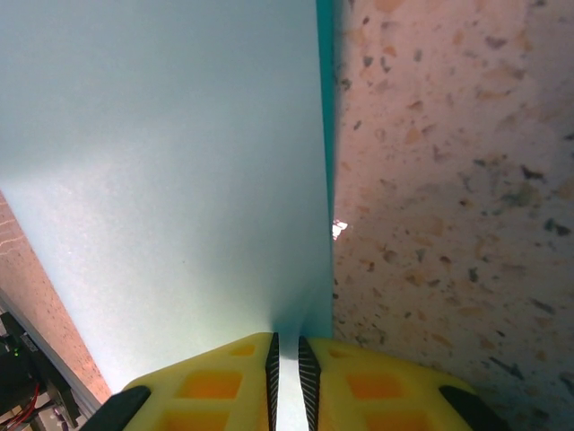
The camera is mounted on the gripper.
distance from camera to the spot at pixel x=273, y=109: 6.6 cm
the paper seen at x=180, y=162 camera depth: 8.5 cm
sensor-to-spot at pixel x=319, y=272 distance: 7.8 cm
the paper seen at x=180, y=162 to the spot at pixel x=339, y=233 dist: 4.2 cm
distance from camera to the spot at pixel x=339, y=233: 7.2 cm
